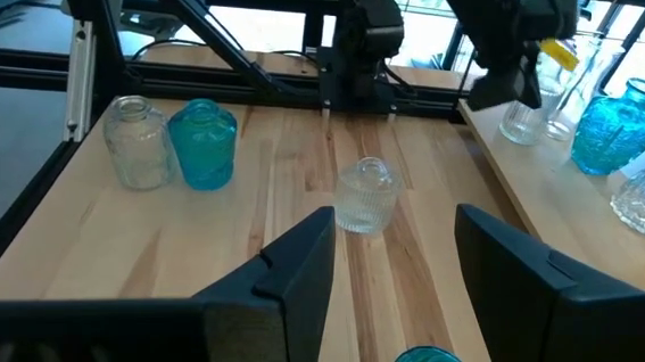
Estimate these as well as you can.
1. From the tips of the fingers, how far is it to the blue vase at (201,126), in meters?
My estimate: 0.330m.
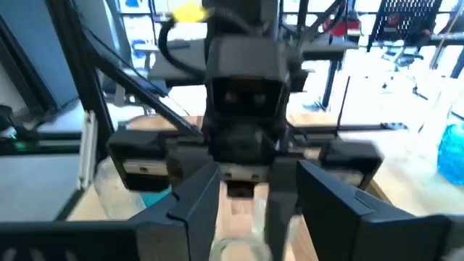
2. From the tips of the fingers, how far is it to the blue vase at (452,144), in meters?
My estimate: 0.440m.
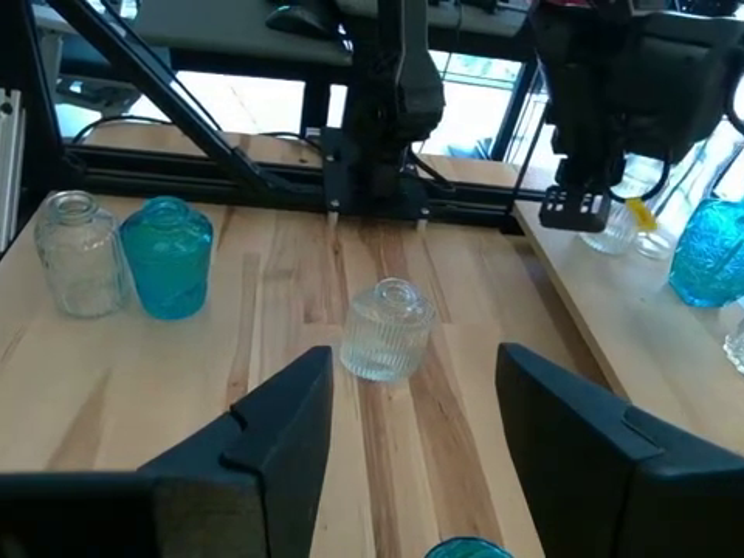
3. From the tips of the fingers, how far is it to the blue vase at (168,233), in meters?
My estimate: 0.328m.
